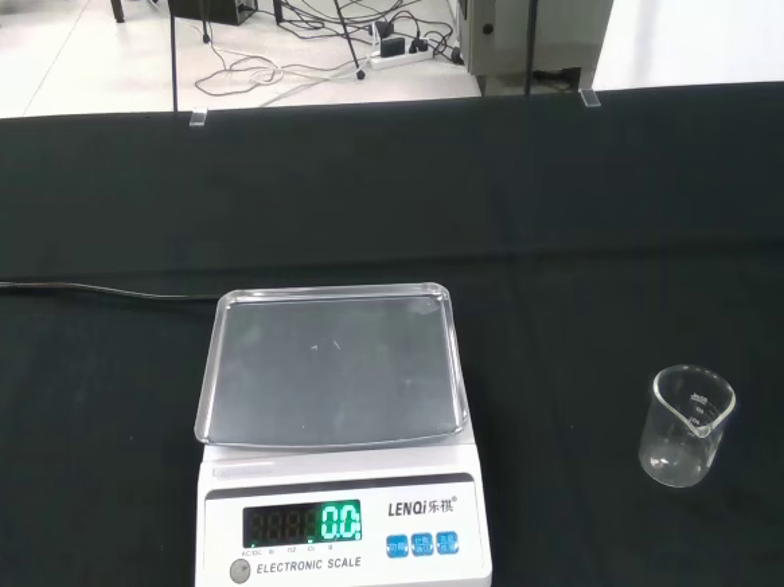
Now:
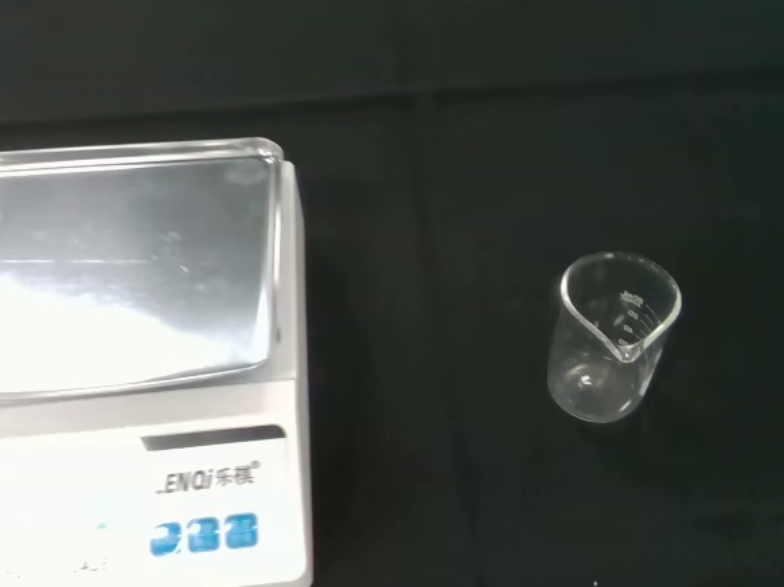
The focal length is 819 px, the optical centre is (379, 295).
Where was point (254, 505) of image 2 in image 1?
[455, 526]
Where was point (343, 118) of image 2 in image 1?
[466, 269]
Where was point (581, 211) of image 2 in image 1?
[650, 341]
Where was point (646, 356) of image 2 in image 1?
[710, 438]
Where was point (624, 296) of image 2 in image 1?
[693, 397]
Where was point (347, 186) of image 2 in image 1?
[476, 318]
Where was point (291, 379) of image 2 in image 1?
[472, 444]
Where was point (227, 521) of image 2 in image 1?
[438, 536]
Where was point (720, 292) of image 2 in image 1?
[756, 401]
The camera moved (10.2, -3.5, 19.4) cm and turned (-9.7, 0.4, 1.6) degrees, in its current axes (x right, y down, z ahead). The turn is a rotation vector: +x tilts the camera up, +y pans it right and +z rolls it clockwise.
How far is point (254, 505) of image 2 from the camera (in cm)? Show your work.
Match in image 1: (455, 526)
Lens distortion: small
Corrected for the turn = (455, 526) rotated by (9.7, -0.4, -1.6) degrees = (451, 380)
Shift in x = 451 − 254 = 197 px
Pixels from centre = 451 − 379 = 72 px
Depth = (focal length × move right − pixels from centre × move ahead) / shift = (819 × 10.2 − 72 × 19.4) / 197 = (8353.8 − 1396.8) / 197 = 6957 / 197 = 35.3 cm
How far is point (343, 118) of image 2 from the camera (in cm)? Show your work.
Match in image 1: (466, 269)
Lens distortion: small
Corrected for the turn = (466, 269) rotated by (9.7, -0.4, -1.6) degrees = (459, 126)
Shift in x = 459 − 343 = 116 px
Pixels from centre = 459 − 379 = 80 px
Depth = (focal length × move right − pixels from centre × move ahead) / shift = (819 × 10.2 − 80 × 19.4) / 116 = (8353.8 − 1552) / 116 = 6801.8 / 116 = 58.6 cm
